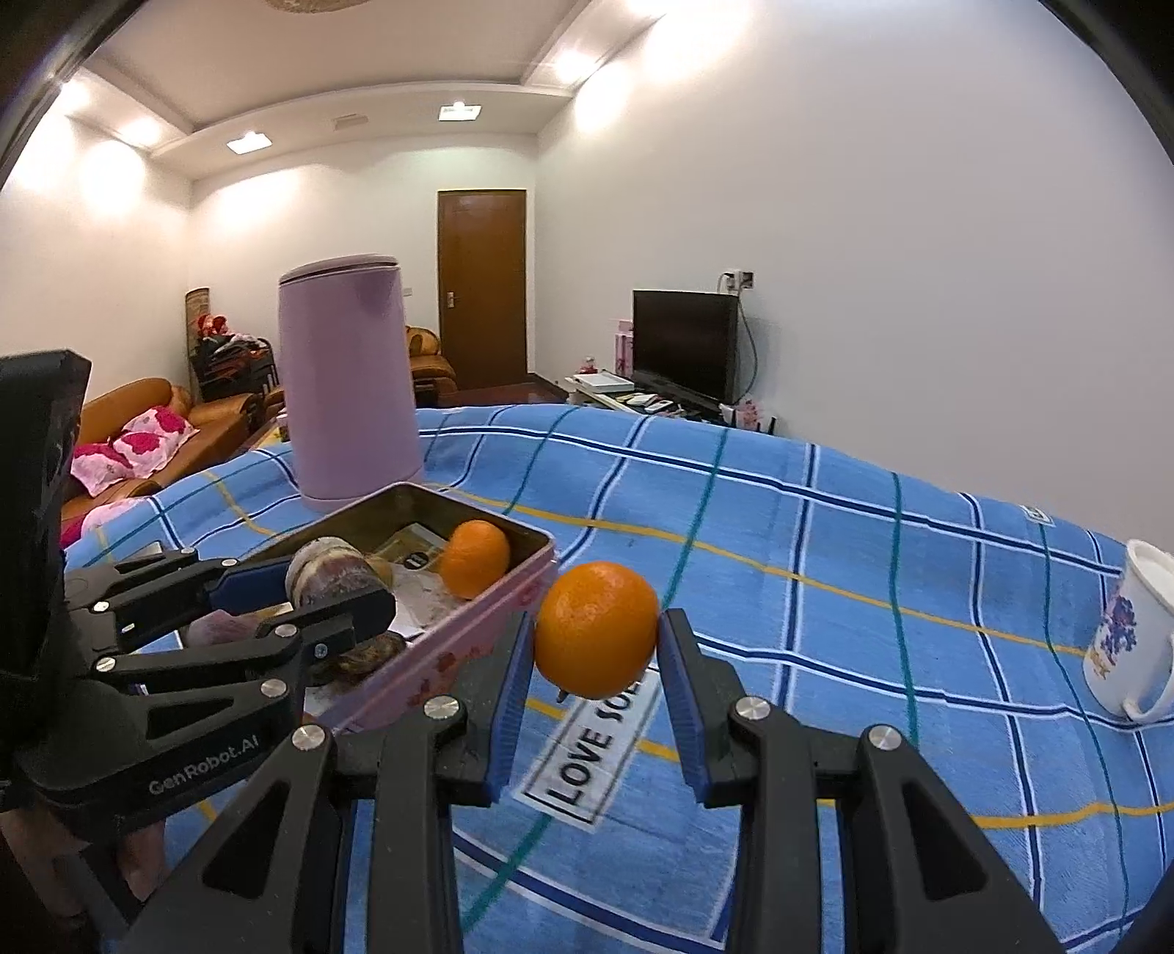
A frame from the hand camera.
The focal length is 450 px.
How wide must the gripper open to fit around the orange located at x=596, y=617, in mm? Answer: The orange located at x=596, y=617: about 33 millimetres.
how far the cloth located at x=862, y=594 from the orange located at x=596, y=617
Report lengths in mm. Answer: Estimated: 238 millimetres.
